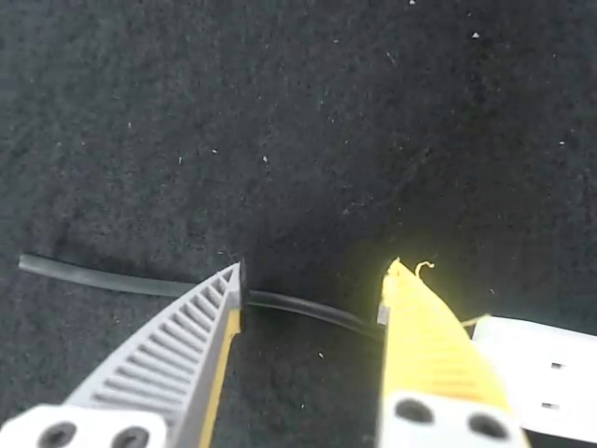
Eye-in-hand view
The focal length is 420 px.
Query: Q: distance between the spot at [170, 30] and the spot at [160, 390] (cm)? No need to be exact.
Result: Roughly 10 cm.
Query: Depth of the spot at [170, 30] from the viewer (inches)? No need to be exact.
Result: Maybe 5 in.
